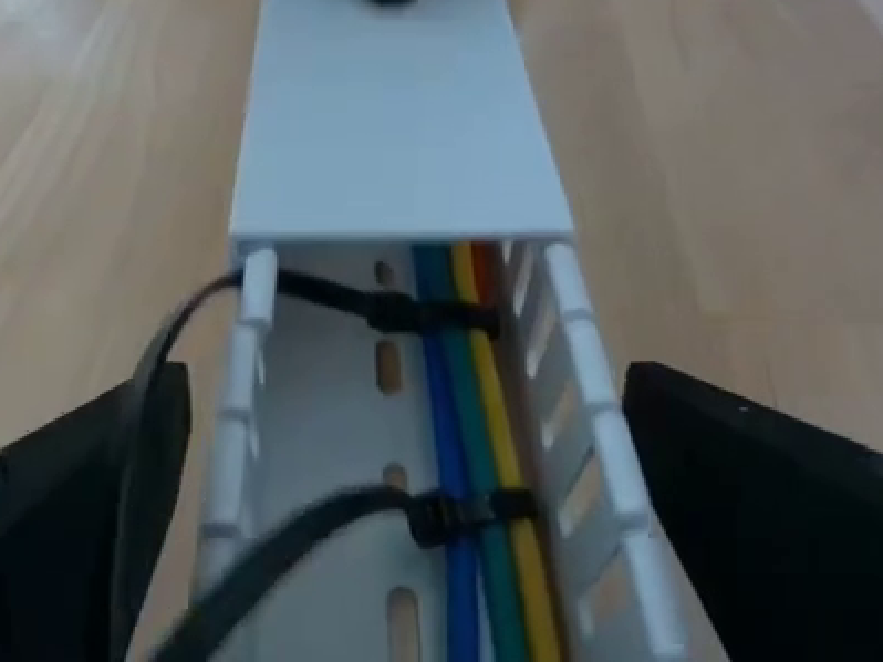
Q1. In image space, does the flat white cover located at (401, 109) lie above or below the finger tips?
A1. Above.

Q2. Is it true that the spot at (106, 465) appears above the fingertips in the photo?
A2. No.

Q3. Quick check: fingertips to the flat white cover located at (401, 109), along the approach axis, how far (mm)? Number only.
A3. 25

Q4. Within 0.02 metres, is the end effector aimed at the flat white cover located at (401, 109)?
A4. No.

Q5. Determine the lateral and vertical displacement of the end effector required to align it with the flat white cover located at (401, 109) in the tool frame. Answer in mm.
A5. 2 left, 40 up

